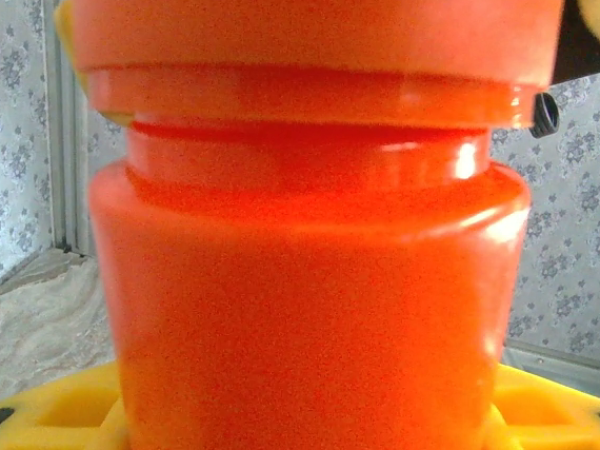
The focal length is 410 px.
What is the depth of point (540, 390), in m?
0.07
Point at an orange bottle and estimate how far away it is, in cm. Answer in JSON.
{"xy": [308, 219], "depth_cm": 4.5}
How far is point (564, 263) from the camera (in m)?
0.68
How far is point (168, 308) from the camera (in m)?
0.05
